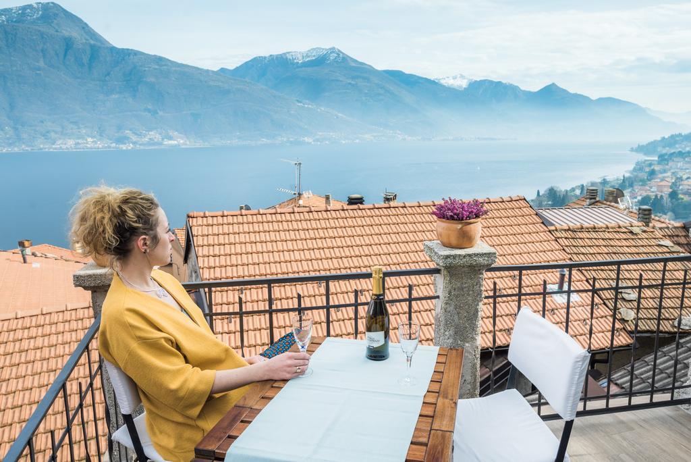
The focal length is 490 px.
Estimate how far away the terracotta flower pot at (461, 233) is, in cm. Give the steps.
Opposite edges: (436, 233), (481, 233)
Actual span ≈ 27.2 cm
Apparent span = 481 - 436 = 45 px
Depth = focal length * actual span / apparent span = 490 * 27.2 / 45 = 296.2 cm
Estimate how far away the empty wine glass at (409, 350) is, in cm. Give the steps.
Opposite edges: (409, 322), (409, 384)
Actual span ≈ 25.7 cm
Apparent span = 384 - 322 = 62 px
Depth = focal length * actual span / apparent span = 490 * 25.7 / 62 = 203.1 cm
